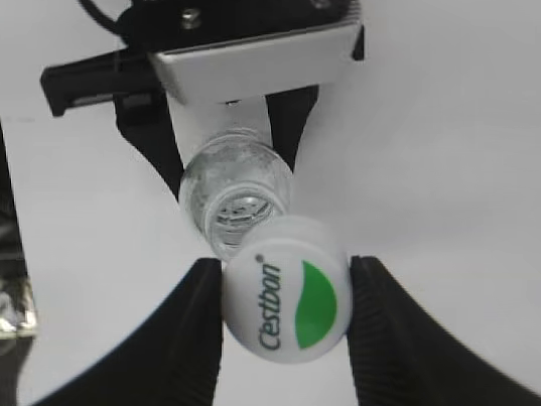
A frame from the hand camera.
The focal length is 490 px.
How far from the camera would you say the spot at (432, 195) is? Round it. Around 0.36m
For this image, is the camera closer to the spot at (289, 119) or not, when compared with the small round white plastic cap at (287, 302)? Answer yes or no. No
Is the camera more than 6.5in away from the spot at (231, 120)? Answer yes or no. Yes
